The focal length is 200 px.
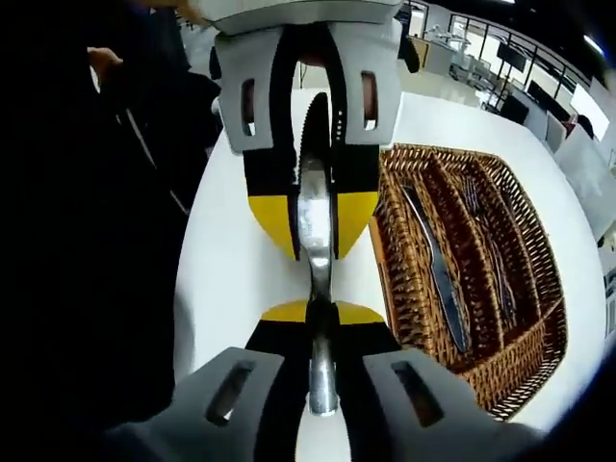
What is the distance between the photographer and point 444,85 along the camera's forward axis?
116.73 inches

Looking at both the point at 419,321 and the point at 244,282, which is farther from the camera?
the point at 244,282

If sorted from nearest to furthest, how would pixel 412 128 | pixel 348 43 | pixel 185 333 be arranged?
pixel 348 43 → pixel 185 333 → pixel 412 128

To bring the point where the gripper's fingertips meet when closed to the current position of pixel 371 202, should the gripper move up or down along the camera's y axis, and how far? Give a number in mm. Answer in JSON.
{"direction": "up", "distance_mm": 61}

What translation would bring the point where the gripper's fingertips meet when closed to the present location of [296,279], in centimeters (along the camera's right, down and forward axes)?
(-3.2, 0.7, 5.9)

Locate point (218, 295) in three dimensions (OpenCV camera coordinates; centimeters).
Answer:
(-10.1, 8.2, 17.3)

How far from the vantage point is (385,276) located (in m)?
0.184

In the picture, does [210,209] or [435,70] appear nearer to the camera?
[210,209]

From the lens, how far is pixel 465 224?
6.84 inches

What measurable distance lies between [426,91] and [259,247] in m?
3.587

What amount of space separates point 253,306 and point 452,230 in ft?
0.737

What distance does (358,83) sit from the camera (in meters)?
0.070

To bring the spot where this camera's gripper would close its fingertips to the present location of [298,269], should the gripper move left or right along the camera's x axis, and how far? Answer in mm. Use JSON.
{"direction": "left", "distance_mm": 31}

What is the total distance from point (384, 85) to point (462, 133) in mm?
433

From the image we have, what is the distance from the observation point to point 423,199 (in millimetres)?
235

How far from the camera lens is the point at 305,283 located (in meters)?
0.185

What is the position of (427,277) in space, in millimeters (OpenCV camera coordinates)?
(110, 65, 178)

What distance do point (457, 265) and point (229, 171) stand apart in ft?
1.046

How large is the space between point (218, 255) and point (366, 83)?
208 millimetres

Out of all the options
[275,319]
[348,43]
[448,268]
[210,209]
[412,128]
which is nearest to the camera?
[348,43]

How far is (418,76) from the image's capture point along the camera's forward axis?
306.0 cm

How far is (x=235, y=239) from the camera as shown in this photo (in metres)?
0.211

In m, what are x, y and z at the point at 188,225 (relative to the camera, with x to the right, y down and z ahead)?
(-0.166, 0.015, 0.220)

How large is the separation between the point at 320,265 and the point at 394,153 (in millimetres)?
182

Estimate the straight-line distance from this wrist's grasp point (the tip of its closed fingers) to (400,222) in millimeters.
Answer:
84

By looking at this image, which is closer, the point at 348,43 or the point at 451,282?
the point at 348,43

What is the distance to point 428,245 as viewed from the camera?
7.78 inches
